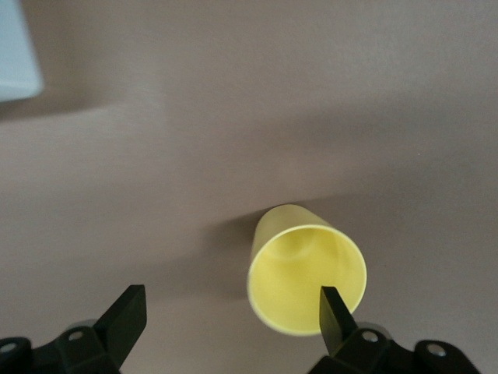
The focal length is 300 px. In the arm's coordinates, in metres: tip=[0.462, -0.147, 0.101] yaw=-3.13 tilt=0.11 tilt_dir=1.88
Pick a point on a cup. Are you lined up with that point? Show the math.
Cup: pixel (299, 273)
Where the gripper would land: (235, 236)
Gap right in the image ≈ 0.053 m
Gap up in the image ≈ -0.026 m
Image right, in the arm's axes = (cos(yaw), sin(yaw)) = (cos(-3.13), sin(-3.13)) = (-1.000, -0.012)
Image up, in the arm's axes = (-sin(yaw), cos(yaw)) = (0.012, -1.000)
Move = gap right × image right + gap up × image up = 0.053 × (-1.000, -0.012) + (-0.026) × (0.012, -1.000) = (-0.053, 0.025) m
Goal = tip + move = (0.462, -0.147) + (-0.053, 0.025) = (0.409, -0.122) m
Distance to move = √((-0.053)² + 0.025²) = 0.059 m
Lined up (within 0.02 m)? 0.059 ≥ 0.02, so no
